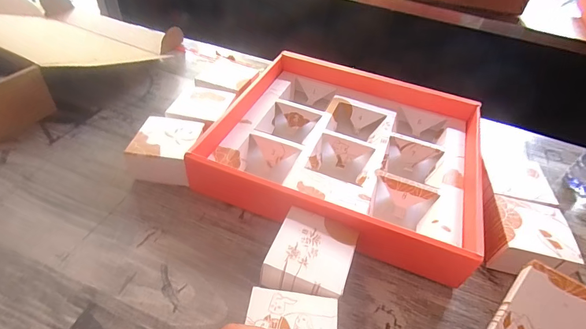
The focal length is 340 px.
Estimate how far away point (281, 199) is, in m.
0.500
